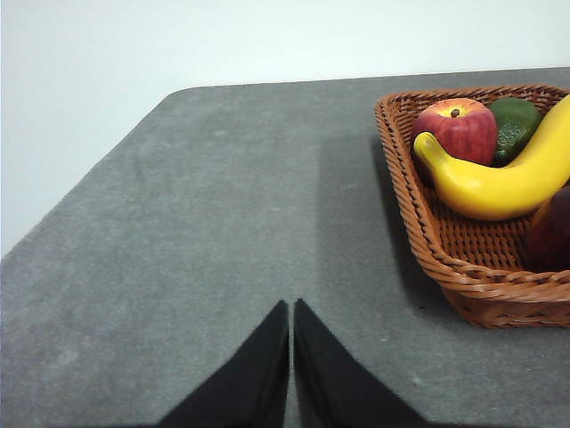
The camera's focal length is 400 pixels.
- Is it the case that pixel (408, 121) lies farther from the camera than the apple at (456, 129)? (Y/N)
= Y
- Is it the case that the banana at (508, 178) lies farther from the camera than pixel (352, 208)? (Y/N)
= N
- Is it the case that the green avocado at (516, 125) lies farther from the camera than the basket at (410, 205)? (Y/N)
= Y
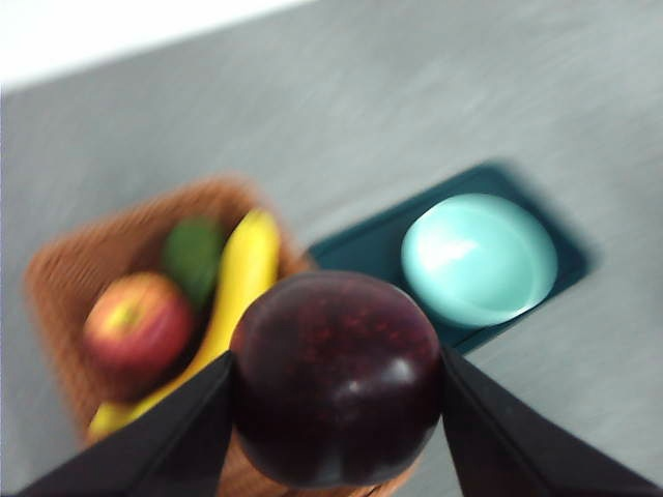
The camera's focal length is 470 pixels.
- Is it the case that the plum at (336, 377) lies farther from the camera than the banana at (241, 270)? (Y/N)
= N
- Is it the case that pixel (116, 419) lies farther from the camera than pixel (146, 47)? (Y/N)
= N
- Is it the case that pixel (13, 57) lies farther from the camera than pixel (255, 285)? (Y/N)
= Y
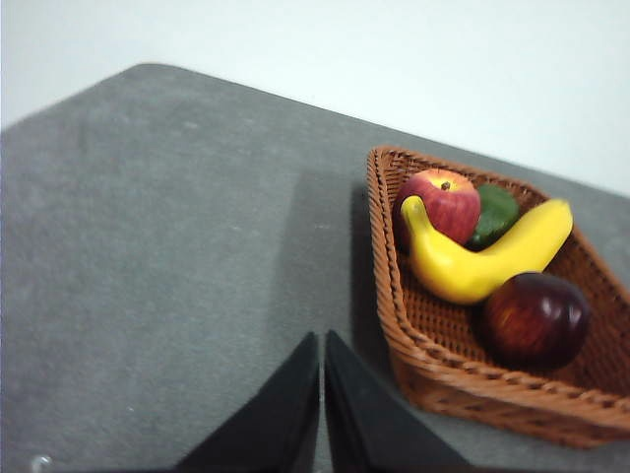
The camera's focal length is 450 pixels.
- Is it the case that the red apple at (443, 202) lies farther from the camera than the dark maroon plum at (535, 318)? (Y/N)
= Y
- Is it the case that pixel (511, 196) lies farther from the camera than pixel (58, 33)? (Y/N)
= N
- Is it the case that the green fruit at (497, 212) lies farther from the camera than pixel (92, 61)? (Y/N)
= N
